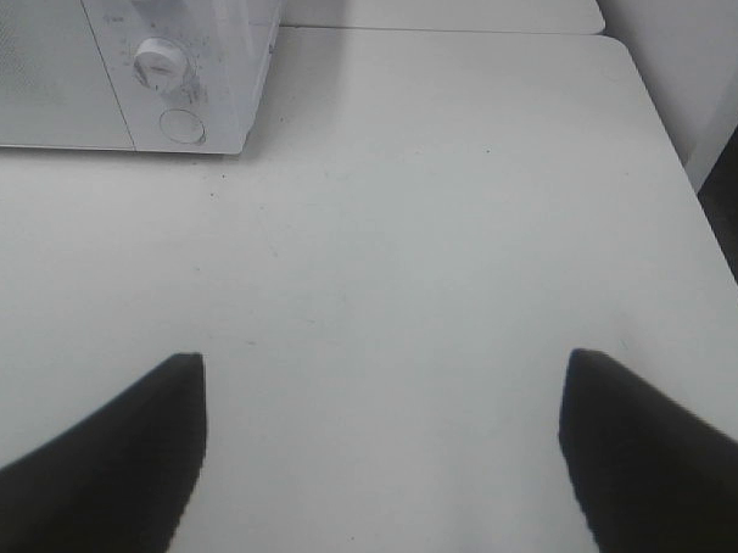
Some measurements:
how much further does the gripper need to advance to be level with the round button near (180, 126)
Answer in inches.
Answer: Close to 16.2 in.
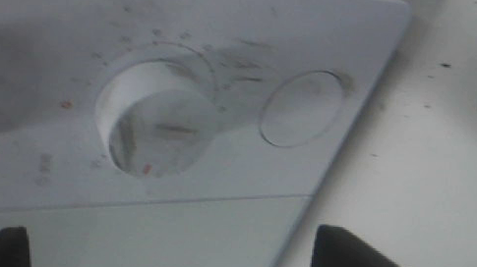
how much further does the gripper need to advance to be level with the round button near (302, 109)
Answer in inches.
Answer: Close to 3.1 in.
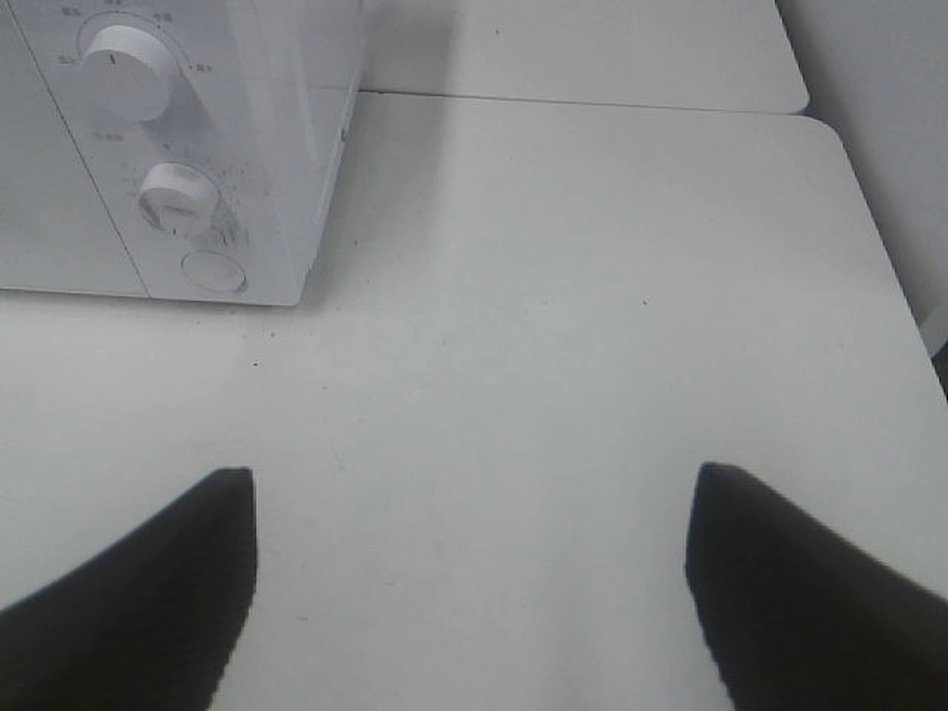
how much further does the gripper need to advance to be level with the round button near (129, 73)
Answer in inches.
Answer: Close to 9.1 in.
